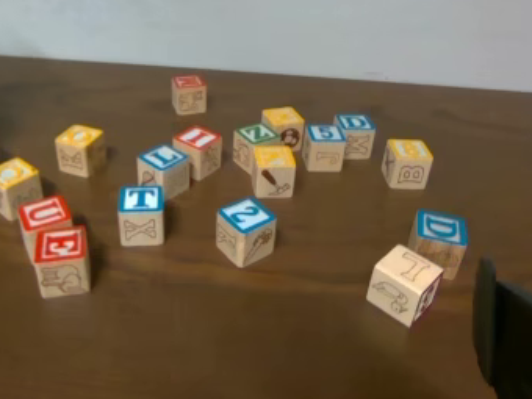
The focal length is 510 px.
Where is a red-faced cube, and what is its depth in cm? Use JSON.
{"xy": [197, 143], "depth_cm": 41.5}
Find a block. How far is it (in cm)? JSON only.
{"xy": [406, 276], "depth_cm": 29.7}
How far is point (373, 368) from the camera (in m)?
0.277
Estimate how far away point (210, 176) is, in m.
0.429
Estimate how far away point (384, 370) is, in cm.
27.7
